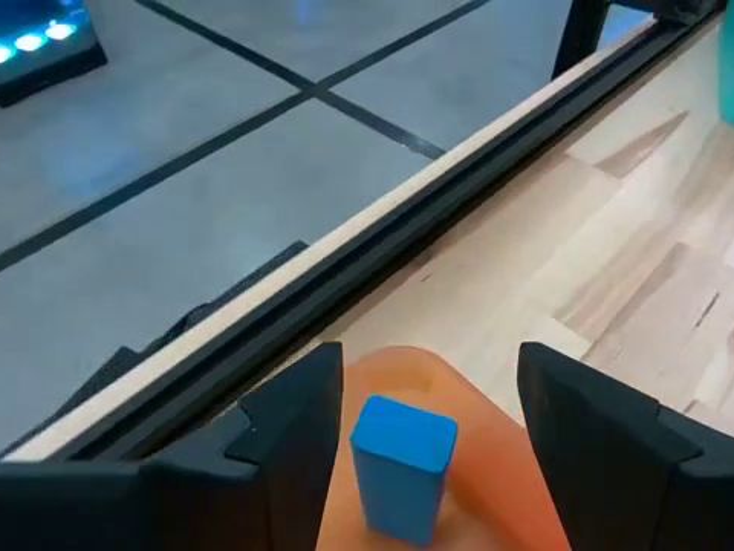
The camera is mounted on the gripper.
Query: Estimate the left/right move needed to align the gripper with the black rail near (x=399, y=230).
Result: Maybe 0.2 inches to the left.
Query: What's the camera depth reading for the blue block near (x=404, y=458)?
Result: Looks like 4.8 inches.
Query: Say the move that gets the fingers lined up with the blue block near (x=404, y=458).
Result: You'd go 0.2 inches to the left and 1.1 inches down.
